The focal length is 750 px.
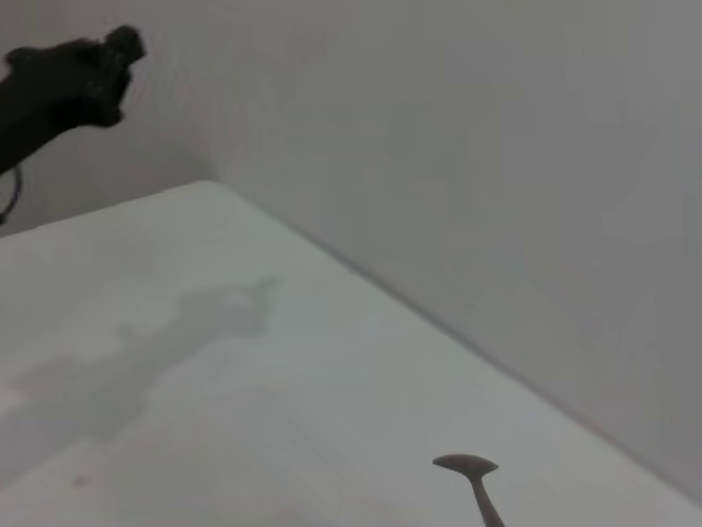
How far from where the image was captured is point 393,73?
1.892 ft

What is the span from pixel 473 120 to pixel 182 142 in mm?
472

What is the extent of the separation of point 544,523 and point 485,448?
0.068 meters

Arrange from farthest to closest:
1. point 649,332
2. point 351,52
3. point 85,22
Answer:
point 85,22
point 351,52
point 649,332

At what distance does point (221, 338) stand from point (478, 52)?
1.005ft

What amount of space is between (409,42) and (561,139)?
144 millimetres

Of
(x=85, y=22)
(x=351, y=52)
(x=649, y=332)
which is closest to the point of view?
(x=649, y=332)

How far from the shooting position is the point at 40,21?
3.577 feet

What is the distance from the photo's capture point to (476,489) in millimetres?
505

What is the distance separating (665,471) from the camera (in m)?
0.512

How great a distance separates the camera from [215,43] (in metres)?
0.761

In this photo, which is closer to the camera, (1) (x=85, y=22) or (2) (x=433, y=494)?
(2) (x=433, y=494)

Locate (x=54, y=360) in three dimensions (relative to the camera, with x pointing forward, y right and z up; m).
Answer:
(0.594, -0.231, -0.076)

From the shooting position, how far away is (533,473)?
518 mm

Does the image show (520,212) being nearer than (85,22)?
Yes

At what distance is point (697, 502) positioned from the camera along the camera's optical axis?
50.0 cm

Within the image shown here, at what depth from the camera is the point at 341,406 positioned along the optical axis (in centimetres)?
56.4

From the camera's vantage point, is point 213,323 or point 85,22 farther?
point 85,22

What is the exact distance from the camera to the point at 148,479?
50.1 centimetres

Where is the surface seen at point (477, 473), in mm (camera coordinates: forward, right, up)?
(517, 87, -144)

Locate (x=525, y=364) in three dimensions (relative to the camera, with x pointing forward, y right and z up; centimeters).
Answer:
(58.2, 13.6, -7.8)

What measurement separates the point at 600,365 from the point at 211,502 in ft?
0.903

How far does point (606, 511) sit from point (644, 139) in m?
0.242
